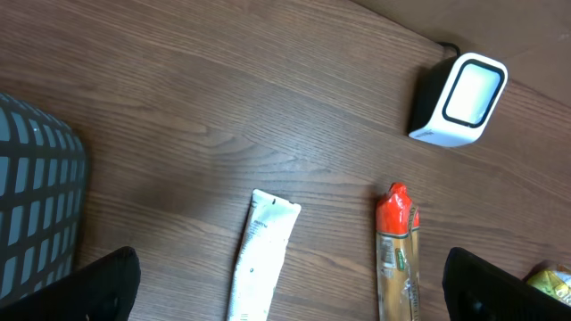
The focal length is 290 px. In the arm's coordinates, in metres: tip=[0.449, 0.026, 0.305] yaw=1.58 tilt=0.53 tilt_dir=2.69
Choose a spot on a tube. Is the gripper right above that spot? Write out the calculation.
Tube: pixel (272, 213)
Where the gripper would land: (229, 189)
Gap right in the image ≈ 0.056 m
Gap up in the image ≈ -0.032 m
Image right, in the arm's axes = (cos(yaw), sin(yaw)) = (cos(1.58), sin(1.58)) = (-0.009, 1.000)
Image up, in the arm's axes = (-sin(yaw), cos(yaw)) = (-1.000, -0.009)
Move = gap right × image right + gap up × image up = 0.056 × (-0.009, 1.000) + (-0.032) × (-1.000, -0.009) = (0.031, 0.056) m
New position = tip + move = (0.449, 0.026) + (0.031, 0.056) = (0.480, 0.082) m
Distance to move = √(0.031² + 0.056²) = 0.064 m
Lined up (within 0.02 m)? 0.064 ≥ 0.02, so no
